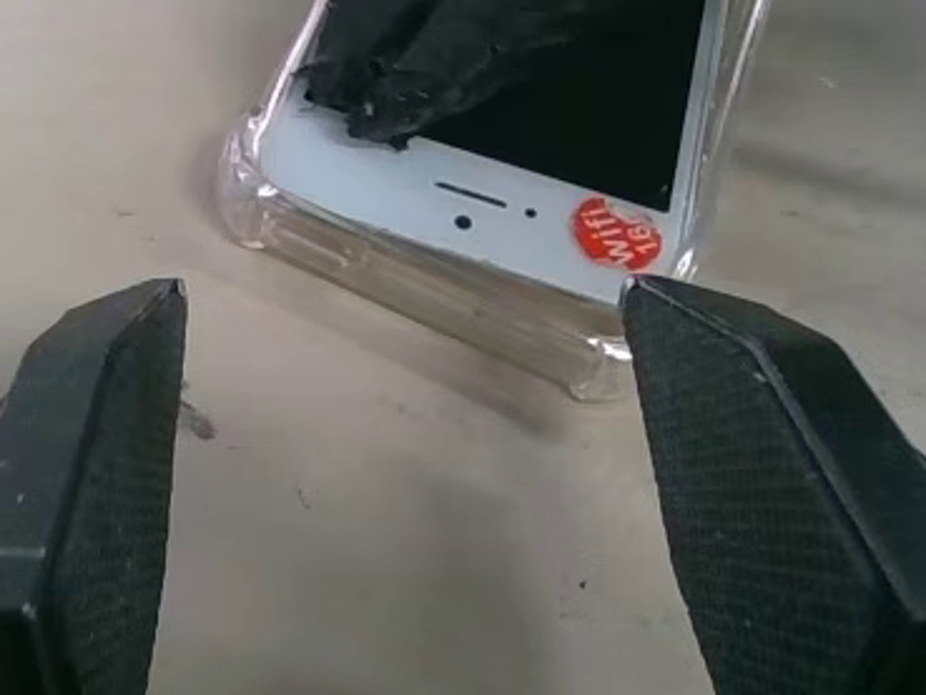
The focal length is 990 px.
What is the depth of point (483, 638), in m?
0.100
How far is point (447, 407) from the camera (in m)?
0.115
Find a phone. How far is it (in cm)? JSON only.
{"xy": [560, 181], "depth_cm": 12.7}
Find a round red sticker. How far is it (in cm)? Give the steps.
Location: (616, 237)
Edges: (572, 219), (659, 253)
Size in pixels = √((659 − 572)² + (253 − 219)²) = 93 px
Physical size ≈ 1.1 cm
Depth = focal length × physical size ÷ size in pixels = 990 × 1.1 ÷ 93 = 11.7 cm
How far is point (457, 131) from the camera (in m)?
0.130
